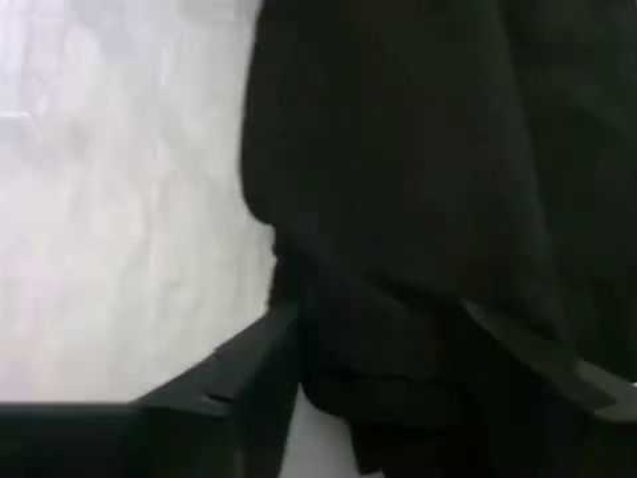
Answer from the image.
### how far the spot at (538, 433) from the spot at (248, 85)
In mm, please. Answer in a sentence.
Taking depth into account, the spot at (538, 433) and the spot at (248, 85) are 131 mm apart.

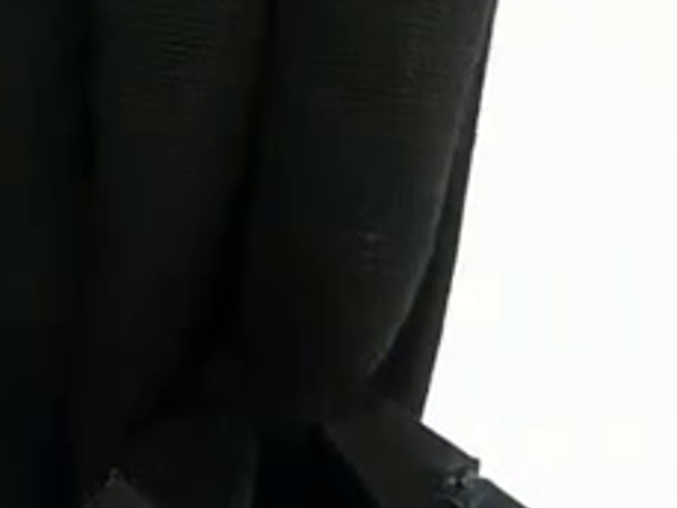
### how far the spot at (172, 423) from the spot at (672, 373)
In mm, please. Answer in a sentence.
Taking depth into account, the spot at (172, 423) and the spot at (672, 373) are 131 mm apart.

